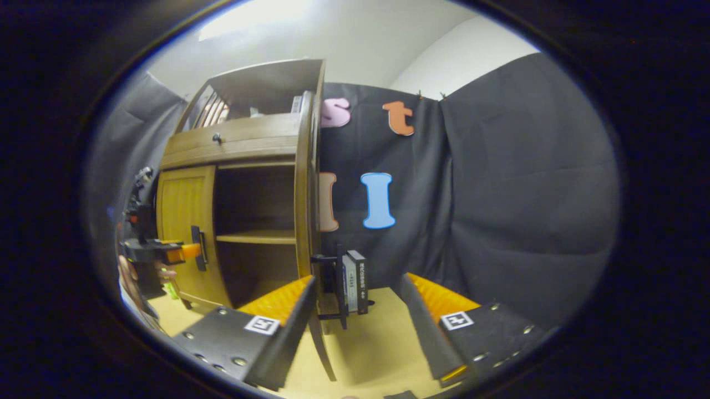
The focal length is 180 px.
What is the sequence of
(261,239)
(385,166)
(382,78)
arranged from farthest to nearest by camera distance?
(382,78) > (385,166) > (261,239)

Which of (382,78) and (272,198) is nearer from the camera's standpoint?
(272,198)

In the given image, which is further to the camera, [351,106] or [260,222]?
[351,106]

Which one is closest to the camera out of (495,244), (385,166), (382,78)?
(495,244)

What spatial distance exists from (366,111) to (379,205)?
2.043ft

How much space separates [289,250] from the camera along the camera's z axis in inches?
27.69

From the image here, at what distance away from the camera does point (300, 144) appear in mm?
138

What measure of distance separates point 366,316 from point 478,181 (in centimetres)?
85.2

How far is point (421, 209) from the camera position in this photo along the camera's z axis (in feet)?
2.77

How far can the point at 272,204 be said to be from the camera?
663mm

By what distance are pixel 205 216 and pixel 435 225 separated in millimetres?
958

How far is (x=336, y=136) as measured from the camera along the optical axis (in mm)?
845

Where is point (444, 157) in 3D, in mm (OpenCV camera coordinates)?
(512, -309, 914)

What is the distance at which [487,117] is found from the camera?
65.6 centimetres

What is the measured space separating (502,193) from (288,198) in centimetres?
93.9

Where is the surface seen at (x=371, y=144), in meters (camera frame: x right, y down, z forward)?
(0.078, -0.345, 0.868)

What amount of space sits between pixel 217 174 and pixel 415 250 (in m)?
0.89

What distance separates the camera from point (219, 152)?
353 mm

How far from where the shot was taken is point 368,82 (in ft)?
5.91

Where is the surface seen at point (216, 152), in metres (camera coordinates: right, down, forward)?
(-0.377, -0.159, 0.350)

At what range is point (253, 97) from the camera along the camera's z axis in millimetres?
623

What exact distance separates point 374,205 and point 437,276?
0.58m

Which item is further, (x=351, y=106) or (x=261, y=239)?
(x=351, y=106)
